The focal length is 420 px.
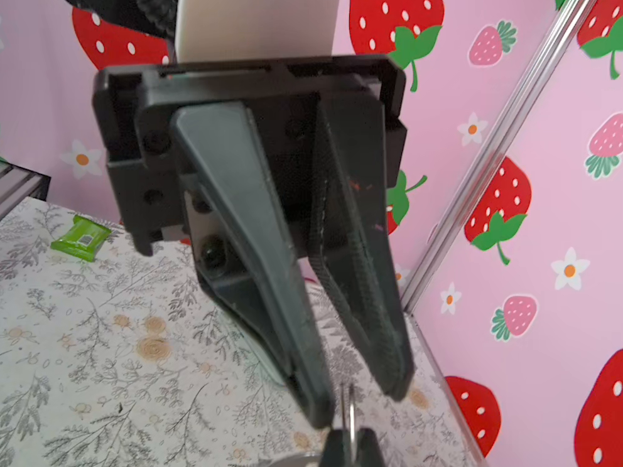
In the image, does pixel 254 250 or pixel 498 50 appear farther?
pixel 498 50

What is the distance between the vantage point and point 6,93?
693 millimetres

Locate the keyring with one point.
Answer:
[350, 415]

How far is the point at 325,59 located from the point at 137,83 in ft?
0.200

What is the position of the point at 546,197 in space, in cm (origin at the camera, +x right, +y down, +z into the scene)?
(40.0, -5.8, 67.8)

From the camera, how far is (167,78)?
5.05 inches

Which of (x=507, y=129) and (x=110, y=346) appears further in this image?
(x=507, y=129)

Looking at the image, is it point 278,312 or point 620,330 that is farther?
point 620,330

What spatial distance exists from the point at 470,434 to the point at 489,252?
0.297 metres

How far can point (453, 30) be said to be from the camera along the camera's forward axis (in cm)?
71.7

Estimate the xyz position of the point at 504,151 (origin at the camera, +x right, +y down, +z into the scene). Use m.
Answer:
(0.384, -0.153, 0.794)

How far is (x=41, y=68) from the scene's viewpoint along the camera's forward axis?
2.230 feet

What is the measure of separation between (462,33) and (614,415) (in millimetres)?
602

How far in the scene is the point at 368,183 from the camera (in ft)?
0.379

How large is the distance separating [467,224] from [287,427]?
52.7cm

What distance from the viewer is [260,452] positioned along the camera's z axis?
48.6 centimetres

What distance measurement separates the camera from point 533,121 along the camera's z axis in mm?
750

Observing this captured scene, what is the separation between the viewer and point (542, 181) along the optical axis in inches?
27.17
